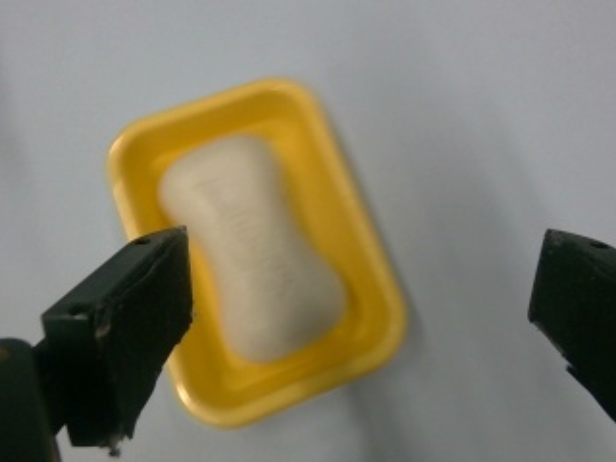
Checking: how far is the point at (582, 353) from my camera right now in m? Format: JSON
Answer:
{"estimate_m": 0.077}
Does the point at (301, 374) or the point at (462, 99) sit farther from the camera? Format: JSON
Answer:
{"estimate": "point at (462, 99)"}
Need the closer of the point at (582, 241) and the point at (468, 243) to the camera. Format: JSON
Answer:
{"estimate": "point at (582, 241)"}
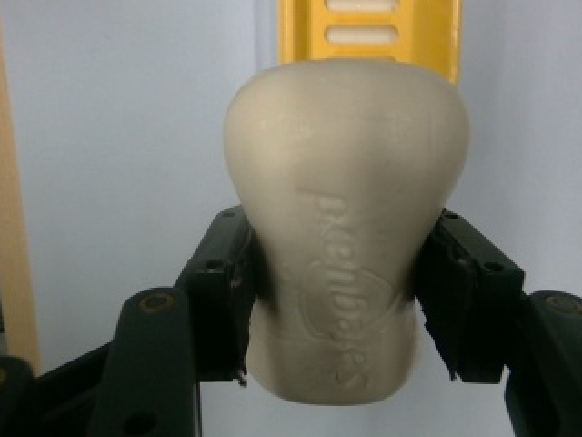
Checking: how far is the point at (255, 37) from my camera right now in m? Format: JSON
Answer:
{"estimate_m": 0.231}
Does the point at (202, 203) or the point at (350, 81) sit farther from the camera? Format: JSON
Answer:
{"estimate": "point at (202, 203)"}
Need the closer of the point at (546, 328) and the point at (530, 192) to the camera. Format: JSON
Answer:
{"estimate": "point at (546, 328)"}
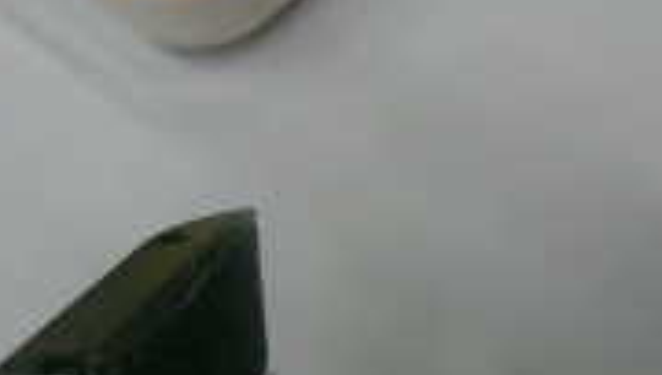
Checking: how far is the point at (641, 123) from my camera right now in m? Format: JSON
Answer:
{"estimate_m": 0.184}
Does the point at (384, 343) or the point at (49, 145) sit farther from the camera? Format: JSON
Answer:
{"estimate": "point at (49, 145)"}
